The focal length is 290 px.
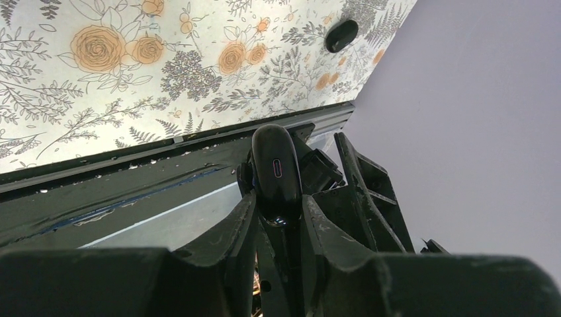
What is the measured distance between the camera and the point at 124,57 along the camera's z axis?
246 millimetres

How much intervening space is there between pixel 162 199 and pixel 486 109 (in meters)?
0.684

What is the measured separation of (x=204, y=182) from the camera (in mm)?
481

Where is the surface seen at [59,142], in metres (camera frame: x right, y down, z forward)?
(-0.202, -0.017, 0.255)

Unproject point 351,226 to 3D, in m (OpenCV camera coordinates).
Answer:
(0.050, 0.047, 0.205)

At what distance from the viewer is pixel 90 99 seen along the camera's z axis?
25.0cm

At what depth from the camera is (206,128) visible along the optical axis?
0.395 metres

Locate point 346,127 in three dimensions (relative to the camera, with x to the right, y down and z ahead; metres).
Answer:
(0.191, -0.100, 0.844)

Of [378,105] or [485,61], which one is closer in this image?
[485,61]

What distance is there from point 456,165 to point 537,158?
148 millimetres

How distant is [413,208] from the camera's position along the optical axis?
2.574 feet

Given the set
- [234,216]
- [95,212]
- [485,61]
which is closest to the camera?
[234,216]

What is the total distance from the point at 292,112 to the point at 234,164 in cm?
15.0

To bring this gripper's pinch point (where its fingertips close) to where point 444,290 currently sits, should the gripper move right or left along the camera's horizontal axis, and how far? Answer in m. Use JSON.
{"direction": "right", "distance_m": 0.020}

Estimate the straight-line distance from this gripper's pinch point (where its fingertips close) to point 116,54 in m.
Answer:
0.199

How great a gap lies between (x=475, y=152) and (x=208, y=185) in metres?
0.606

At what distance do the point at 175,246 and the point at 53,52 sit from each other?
1.457 ft

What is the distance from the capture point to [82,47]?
21.8 cm

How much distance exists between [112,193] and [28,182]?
0.296 feet

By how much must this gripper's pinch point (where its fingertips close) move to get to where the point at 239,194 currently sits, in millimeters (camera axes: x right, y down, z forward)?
(-90, 54, 478)

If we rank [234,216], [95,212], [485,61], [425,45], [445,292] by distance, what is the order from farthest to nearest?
1. [425,45]
2. [485,61]
3. [95,212]
4. [234,216]
5. [445,292]

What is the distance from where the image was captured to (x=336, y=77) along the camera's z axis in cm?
59.0

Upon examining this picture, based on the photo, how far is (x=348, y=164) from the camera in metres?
0.147

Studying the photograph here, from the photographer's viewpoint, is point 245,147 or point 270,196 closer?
point 270,196

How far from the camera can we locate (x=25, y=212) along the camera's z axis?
27.7 cm

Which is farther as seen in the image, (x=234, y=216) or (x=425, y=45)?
(x=425, y=45)

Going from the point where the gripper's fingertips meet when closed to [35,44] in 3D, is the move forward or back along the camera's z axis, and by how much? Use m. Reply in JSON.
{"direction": "forward", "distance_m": 0.047}
